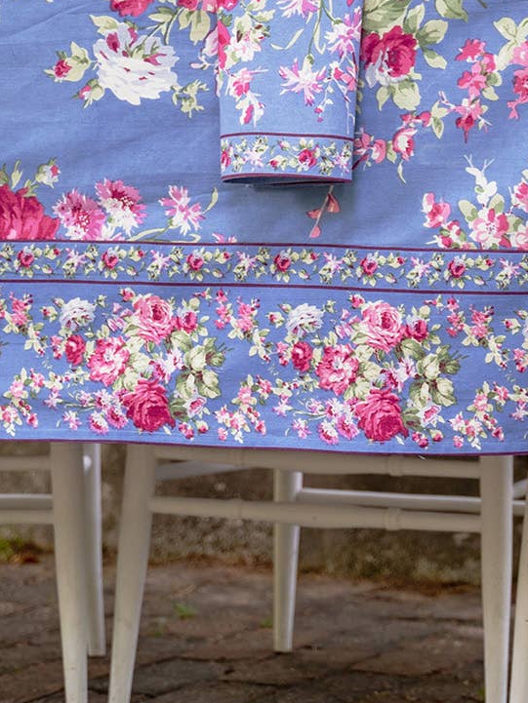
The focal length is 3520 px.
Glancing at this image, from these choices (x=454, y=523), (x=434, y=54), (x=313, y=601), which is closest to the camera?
(x=434, y=54)

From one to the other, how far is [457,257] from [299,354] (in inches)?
7.9

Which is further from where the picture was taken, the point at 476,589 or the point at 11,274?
the point at 476,589

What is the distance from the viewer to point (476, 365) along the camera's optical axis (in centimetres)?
357

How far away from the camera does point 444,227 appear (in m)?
3.55

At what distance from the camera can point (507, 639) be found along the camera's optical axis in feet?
15.4

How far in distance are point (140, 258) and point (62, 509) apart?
0.85 m

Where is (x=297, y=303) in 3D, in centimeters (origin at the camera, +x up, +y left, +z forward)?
(5, -3, 361)

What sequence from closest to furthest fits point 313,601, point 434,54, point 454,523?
point 434,54
point 454,523
point 313,601

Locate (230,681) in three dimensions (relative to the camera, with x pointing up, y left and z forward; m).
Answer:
(-0.47, 0.05, 5.03)

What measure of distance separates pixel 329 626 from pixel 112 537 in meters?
0.91

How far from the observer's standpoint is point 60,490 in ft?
14.6

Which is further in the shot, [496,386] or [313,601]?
[313,601]

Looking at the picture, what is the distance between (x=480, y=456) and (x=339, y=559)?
5.64 ft

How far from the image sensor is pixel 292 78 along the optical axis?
345cm

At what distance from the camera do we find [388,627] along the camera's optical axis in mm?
5602

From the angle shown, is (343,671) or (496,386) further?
(343,671)

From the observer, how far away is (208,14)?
11.8ft

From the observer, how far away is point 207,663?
17.1ft

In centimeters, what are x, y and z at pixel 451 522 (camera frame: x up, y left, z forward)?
(-22, -24, 460)

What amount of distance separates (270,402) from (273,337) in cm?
7

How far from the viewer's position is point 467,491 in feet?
20.3

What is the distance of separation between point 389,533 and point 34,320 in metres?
2.48
